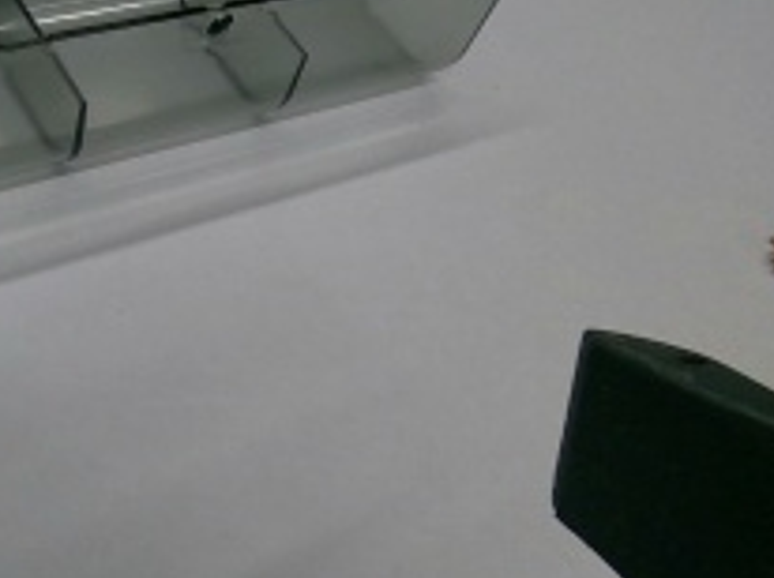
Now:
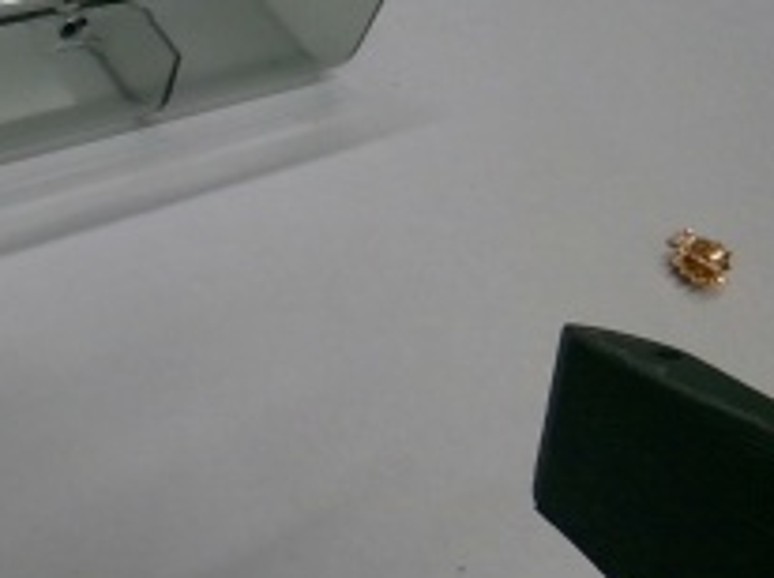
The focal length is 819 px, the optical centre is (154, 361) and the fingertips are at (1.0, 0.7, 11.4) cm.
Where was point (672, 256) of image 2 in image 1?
out of view
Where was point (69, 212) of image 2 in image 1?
[192, 203]
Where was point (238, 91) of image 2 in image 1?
[348, 92]
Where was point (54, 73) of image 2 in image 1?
[175, 72]
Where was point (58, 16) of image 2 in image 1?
[203, 15]
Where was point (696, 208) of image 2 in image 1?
out of view
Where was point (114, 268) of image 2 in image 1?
[238, 257]
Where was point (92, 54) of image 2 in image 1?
[210, 55]
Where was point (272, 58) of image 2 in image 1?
[378, 61]
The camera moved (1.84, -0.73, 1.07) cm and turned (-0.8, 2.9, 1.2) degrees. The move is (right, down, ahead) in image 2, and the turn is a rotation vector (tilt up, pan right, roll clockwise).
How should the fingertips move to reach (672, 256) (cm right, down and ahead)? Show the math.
In image 1: out of view, so can't triangulate
Estimated depth: about 22.2 cm
Right of the camera: about 14.2 cm
Down from the camera: about -2.9 cm
Offset = (right, down, depth) - fingertips = (14.2, -2.9, 22.2) - (1.0, 0.7, 11.4) = (13.2, -3.6, 10.8) cm
Between the fingers? no
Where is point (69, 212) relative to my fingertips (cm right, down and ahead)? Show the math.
In image 1: (192, 203)
Lens distortion: small
With the camera's turn undone = (192, 203) rotated by (0.8, -2.9, -1.2) degrees = (147, 191)
Disparity in x = 147 - 69 = 78 px
Pixels from centre = 147 - 154 = -7 px
Depth = (focal length * move right - pixels from centre * move ahead) / disparity = (819 * 1.84 - (-7) * 1.07) / 78 = (1506.96 - (-7.49)) / 78 = 1514.45 / 78 = 19.4 cm
Right of the camera = (x - centre x) * depth / focal length = (69 - 154) * 19.4 / 819 = -2.0 cm
Down from the camera = (y - centre y) * depth / focal length = (212 - 361) * 19.4 / 819 = -3.5 cm
Offset = (right, down, depth) - fingertips = (-2.0, -3.5, 19.4) - (1.0, 0.7, 11.4) = (-3.0, -4.2, 8.0) cm
Between the fingers? no
